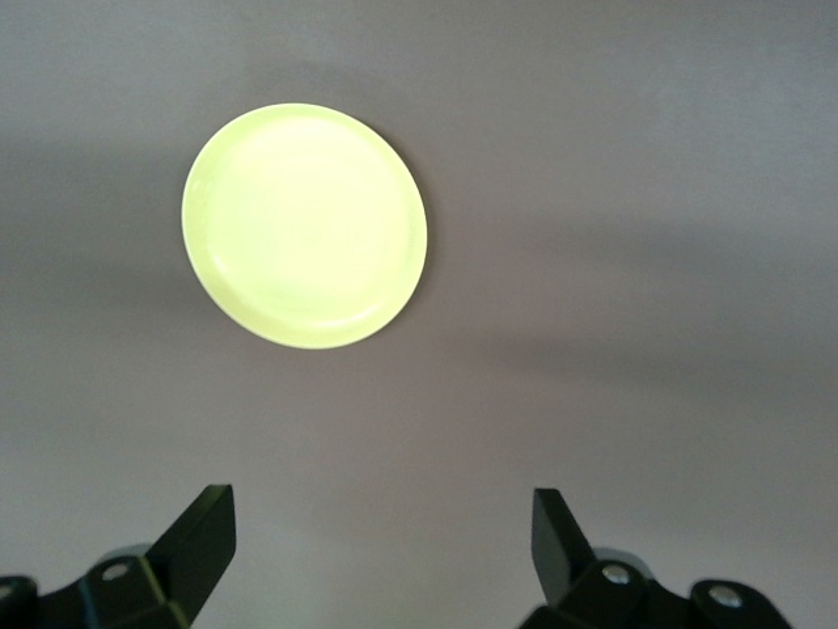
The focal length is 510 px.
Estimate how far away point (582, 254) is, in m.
0.395
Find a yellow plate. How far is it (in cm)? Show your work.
Pixel: (307, 229)
Opposite edges: (182, 226), (426, 226)
Apparent span = 426 - 182 = 244 px
Real span: about 18.7 cm
Distance = focal length * real span / apparent span = 510 * 18.7 / 244 = 39.1 cm
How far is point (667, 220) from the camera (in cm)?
38.2
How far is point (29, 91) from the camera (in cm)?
37.2
